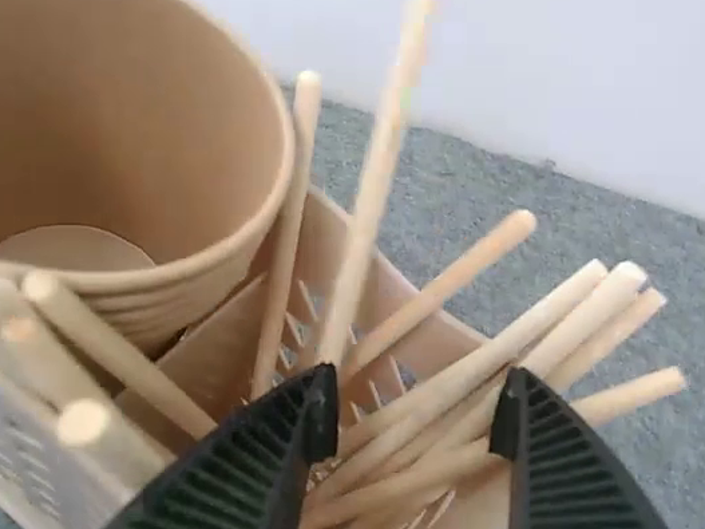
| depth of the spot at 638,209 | 45 cm |
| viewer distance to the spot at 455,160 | 43 cm |
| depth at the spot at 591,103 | 41 cm |
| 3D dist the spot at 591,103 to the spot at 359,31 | 17 cm |
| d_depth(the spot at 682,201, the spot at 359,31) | 7 cm |
